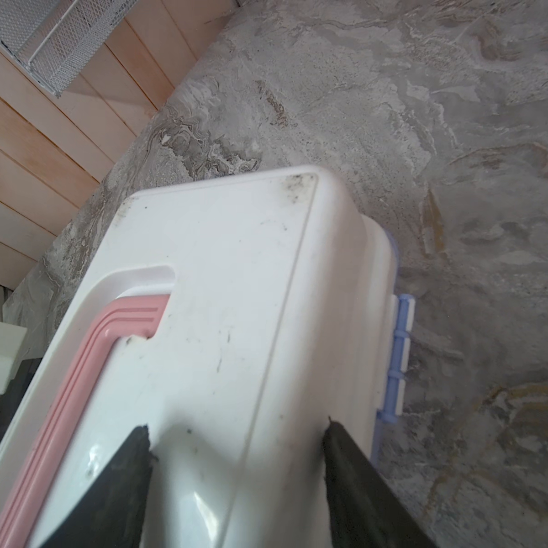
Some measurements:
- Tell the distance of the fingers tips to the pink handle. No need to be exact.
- Roughly 7 cm.
